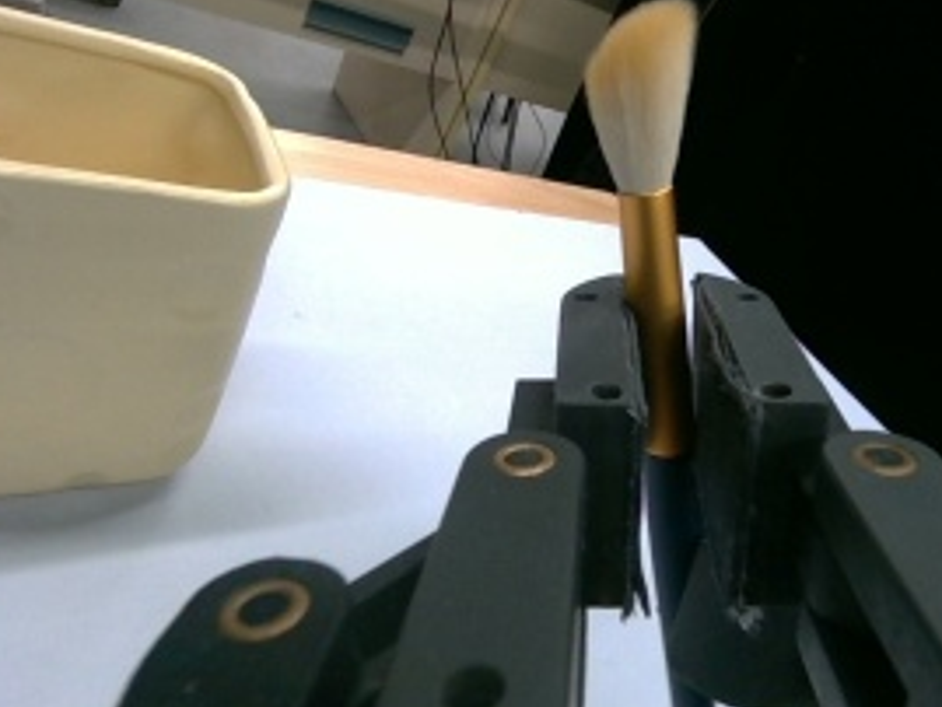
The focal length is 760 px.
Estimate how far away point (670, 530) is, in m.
0.108
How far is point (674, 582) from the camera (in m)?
0.108
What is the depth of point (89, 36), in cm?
21.2
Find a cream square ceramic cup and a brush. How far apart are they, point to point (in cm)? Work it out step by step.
Cream square ceramic cup: at (71, 197), depth ≈ 16.0 cm
Brush: at (639, 64), depth ≈ 9.7 cm
Gap in the image plane ≈ 11.6 cm
Depth gap = 16.0 - 9.7 = 6.3 cm
Total distance = sqrt(gap in the image plane^2 + depth gap^2) = sqrt(11.6^2 + 6.3^2) = 13.2 cm
